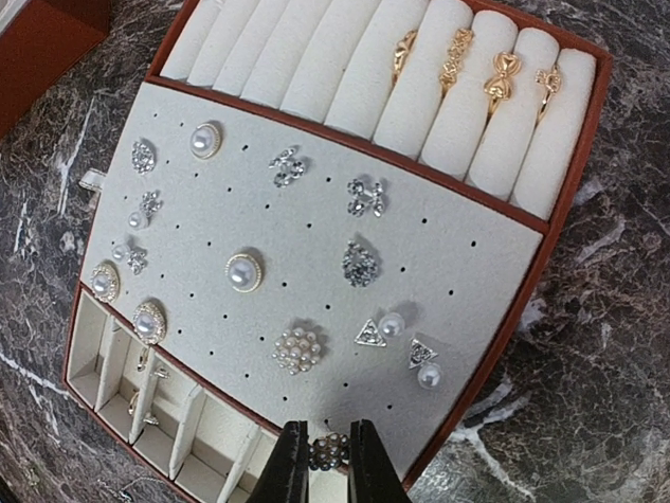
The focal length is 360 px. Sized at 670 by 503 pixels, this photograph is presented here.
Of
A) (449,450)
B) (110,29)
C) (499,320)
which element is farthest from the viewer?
(110,29)

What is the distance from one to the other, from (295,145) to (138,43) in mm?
132

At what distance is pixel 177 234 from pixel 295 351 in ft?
0.183

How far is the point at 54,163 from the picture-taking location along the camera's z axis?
17.1 cm

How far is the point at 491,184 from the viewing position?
0.296 feet

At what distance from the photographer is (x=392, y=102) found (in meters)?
0.096

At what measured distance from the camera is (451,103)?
9.2cm

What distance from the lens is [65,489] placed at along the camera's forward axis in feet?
0.606

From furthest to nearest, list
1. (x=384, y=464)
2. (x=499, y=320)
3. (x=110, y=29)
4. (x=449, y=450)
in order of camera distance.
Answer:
(x=110, y=29)
(x=449, y=450)
(x=499, y=320)
(x=384, y=464)

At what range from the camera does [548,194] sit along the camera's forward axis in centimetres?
8.5

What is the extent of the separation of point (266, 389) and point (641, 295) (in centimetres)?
13.3

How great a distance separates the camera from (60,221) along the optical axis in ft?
0.551

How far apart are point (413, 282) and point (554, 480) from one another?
4.01 inches

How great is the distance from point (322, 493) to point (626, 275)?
137 millimetres

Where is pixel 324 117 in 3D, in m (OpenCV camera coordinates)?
(-0.003, -0.040, 0.102)

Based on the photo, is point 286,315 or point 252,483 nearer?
point 286,315

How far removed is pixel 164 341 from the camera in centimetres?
11.8

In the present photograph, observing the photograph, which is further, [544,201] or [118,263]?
[118,263]

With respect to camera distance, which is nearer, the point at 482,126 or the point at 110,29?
the point at 482,126

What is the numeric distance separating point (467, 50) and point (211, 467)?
18.9cm

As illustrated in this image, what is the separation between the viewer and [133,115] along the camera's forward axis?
0.391 ft

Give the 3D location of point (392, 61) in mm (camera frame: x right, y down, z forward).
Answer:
(17, -56, 96)

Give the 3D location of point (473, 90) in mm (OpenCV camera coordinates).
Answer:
(39, -45, 90)
